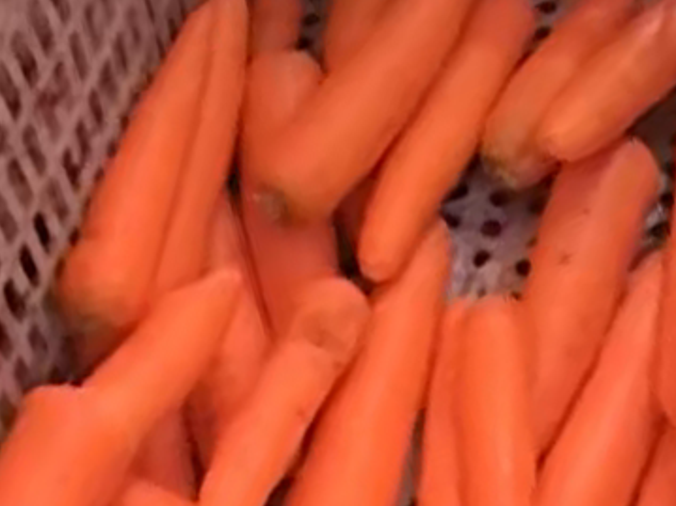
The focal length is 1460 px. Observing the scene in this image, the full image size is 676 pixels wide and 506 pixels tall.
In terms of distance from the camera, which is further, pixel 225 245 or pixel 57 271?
pixel 225 245

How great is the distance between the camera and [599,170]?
71.5 cm

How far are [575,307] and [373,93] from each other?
14.2cm

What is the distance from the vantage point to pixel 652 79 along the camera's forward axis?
72.2 cm

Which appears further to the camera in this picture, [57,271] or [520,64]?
[520,64]

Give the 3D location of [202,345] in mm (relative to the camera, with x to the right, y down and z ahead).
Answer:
(-57, 39, 635)

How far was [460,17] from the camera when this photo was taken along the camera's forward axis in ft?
2.443

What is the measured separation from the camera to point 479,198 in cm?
74.6

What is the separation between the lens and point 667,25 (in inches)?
28.76

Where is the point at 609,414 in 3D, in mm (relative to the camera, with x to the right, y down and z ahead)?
(125, 75, 676)

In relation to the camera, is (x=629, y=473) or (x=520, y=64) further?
(x=520, y=64)

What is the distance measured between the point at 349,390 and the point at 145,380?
9.9 centimetres

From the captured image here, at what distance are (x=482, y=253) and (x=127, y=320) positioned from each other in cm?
19.9

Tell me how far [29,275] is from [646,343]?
0.282m

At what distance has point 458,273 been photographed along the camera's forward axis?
0.742m

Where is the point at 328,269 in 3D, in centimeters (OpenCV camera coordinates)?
(-0.4, 0.8, 69.7)

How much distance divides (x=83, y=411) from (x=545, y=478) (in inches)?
8.10

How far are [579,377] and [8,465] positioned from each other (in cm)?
25.8

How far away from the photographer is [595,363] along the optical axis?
69.0 centimetres

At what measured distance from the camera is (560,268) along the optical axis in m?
0.711

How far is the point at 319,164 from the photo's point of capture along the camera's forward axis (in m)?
0.689
